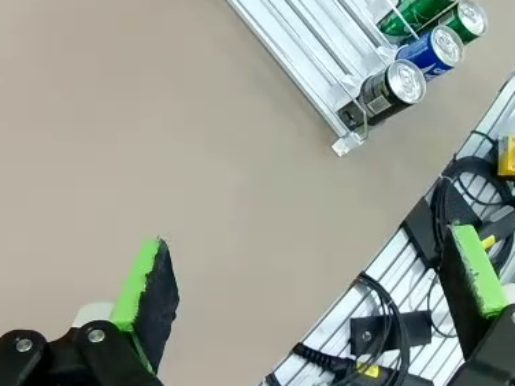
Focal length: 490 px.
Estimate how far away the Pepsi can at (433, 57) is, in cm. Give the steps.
Physical size: about 5.0 cm
Edge pixels: (422, 36), (442, 73)
Size in the image = sqrt((442 - 422)^2 + (73 - 36)^2) = 42 px
Distance = focal length * physical size / size in the image = 490 * 5.0 / 42 = 58.3 cm
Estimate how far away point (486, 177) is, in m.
0.911
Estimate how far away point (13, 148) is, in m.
0.470
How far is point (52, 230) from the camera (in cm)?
46.5
